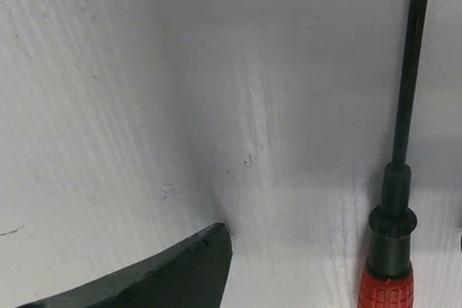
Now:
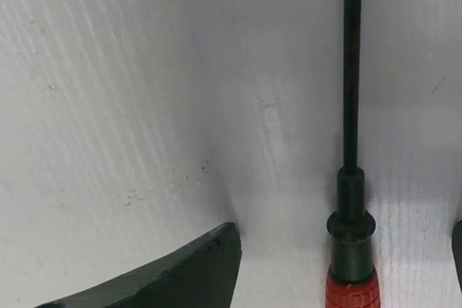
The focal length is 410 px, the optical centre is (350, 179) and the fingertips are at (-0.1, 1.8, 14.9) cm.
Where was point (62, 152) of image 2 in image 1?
[100, 144]
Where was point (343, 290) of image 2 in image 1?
[382, 285]
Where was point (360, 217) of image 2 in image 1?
[404, 213]
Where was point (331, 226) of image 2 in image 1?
[374, 221]
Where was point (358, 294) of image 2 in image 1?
[396, 288]
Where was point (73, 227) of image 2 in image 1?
[103, 221]
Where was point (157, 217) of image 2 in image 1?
[193, 211]
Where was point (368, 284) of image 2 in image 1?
[406, 279]
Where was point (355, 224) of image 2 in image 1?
[399, 220]
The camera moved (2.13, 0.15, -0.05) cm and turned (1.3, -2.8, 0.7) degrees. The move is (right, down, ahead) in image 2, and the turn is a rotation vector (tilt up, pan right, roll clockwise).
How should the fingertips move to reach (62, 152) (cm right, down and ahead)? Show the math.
Same point in image 1: (100, 144)
Lens distortion: small
Without the rotation = (100, 144) rotated by (-1.3, 2.8, -0.7) degrees = (127, 157)
Parallax in x = 127 - 62 = 65 px
Pixels from centre = 127 - 350 = -223 px
Depth = (focal length * move right - pixels from centre * move ahead) / parallax = (410 * 2.13 - (-223) * (-0.05)) / 65 = (873.3 - 11.15) / 65 = 862.15 / 65 = 13.3 cm
Right of the camera = (x - centre x) * depth / focal length = (62 - 350) * 13.3 / 410 = -9.3 cm
Down from the camera = (y - centre y) * depth / focal length = (152 - 179) * 13.3 / 410 = -0.9 cm
From the fingertips = (right, down, depth) - fingertips = (-9.3, -0.9, 13.3) - (-0.1, 1.8, 14.9) = (-9.2, -2.7, -1.6) cm
Between the fingers? no
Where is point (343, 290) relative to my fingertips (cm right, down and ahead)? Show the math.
Same point in image 1: (382, 285)
Lens distortion: small
Without the rotation = (382, 285) rotated by (-1.3, 2.8, -0.7) degrees = (404, 295)
Parallax in x = 404 - 343 = 61 px
Pixels from centre = 404 - 350 = 54 px
Depth = (focal length * move right - pixels from centre * move ahead) / parallax = (410 * 2.13 - 54 * (-0.05)) / 61 = (873.3 - (-2.7)) / 61 = 876 / 61 = 14.4 cm
Right of the camera = (x - centre x) * depth / focal length = (343 - 350) * 14.4 / 410 = -0.2 cm
Down from the camera = (y - centre y) * depth / focal length = (290 - 179) * 14.4 / 410 = 3.9 cm
From the fingertips = (right, down, depth) - fingertips = (-0.2, 3.9, 14.4) - (-0.1, 1.8, 14.9) = (-0.1, 2.1, -0.5) cm
Between the fingers? yes
